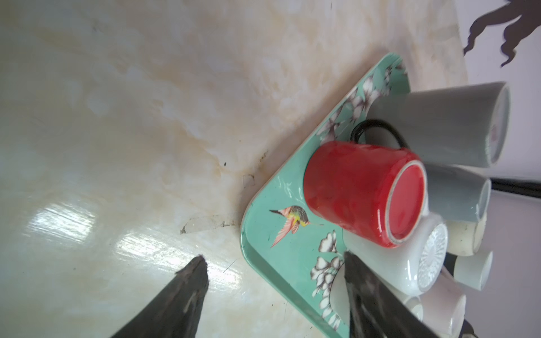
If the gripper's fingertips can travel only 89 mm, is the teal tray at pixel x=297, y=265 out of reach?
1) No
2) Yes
2

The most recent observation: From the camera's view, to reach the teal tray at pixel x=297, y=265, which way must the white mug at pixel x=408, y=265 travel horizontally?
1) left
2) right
1

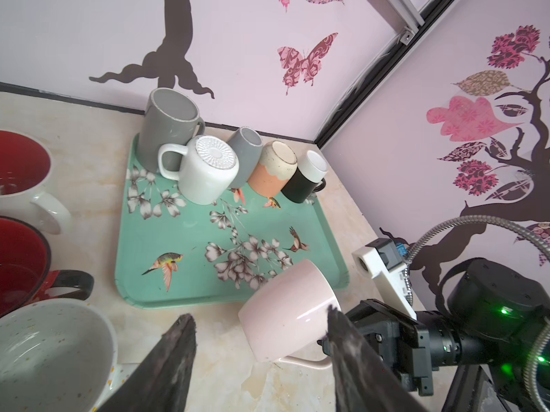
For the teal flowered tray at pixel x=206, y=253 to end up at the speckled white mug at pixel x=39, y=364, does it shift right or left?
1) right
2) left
2

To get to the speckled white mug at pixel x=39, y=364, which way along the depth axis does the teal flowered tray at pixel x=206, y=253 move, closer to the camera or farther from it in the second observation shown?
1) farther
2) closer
2

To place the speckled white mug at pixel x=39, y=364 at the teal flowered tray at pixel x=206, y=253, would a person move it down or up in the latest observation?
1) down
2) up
2

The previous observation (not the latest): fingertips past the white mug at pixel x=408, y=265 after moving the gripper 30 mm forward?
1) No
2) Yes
1

